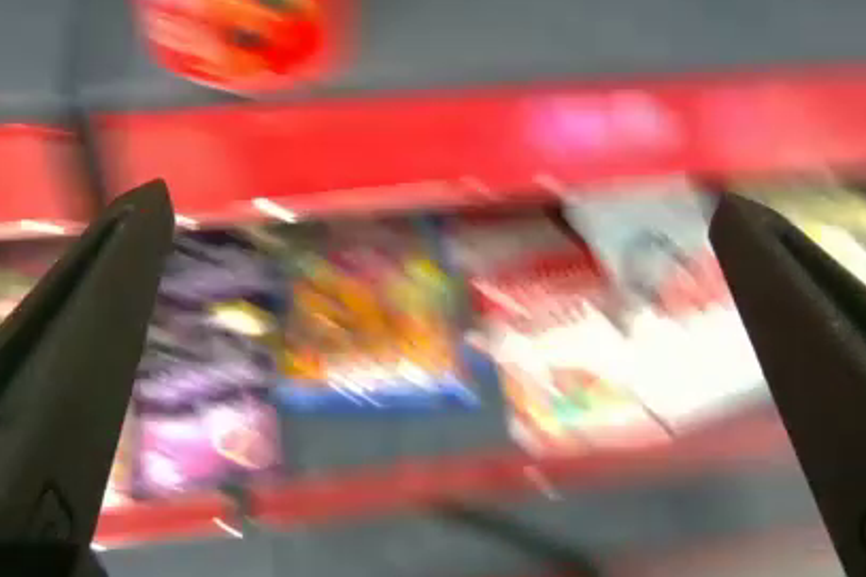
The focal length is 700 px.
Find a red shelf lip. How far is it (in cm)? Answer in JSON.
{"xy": [430, 147], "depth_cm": 24.8}
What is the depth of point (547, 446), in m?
0.595
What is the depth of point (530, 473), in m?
0.596
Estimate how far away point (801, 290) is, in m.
0.101
